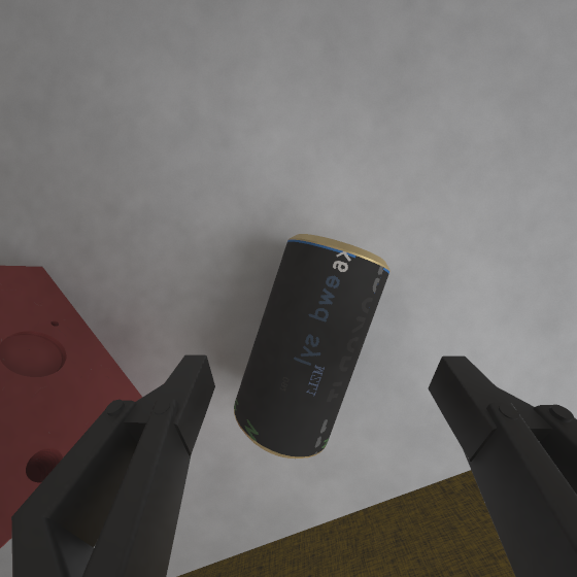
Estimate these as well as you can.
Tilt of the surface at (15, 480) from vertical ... 0°
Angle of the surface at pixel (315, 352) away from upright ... 88°
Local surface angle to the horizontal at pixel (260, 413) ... 29°
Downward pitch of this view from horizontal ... 86°
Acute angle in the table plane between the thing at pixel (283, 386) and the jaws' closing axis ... 71°
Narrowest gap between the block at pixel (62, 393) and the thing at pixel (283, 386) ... 8cm
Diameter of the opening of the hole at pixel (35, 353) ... 3cm
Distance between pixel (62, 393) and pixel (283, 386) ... 14cm
